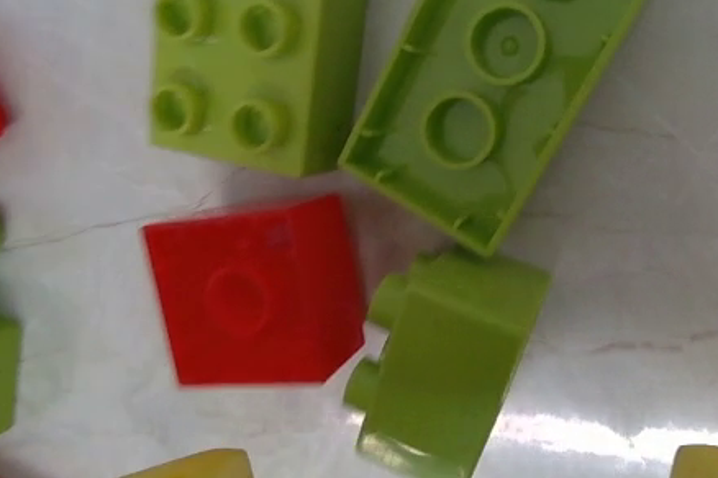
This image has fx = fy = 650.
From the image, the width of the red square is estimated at 38 mm.
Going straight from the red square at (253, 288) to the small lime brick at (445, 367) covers 40 mm.
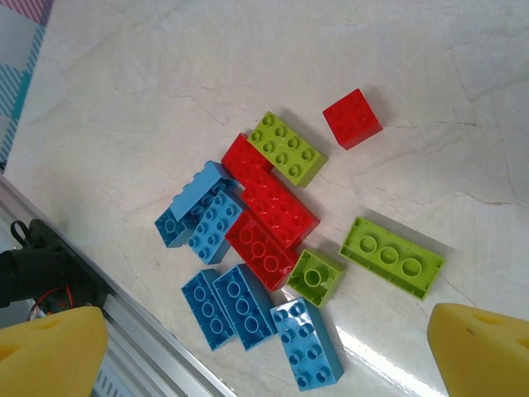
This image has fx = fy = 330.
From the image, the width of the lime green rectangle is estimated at 31 mm.
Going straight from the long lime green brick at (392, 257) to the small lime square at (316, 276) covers 57 mm.
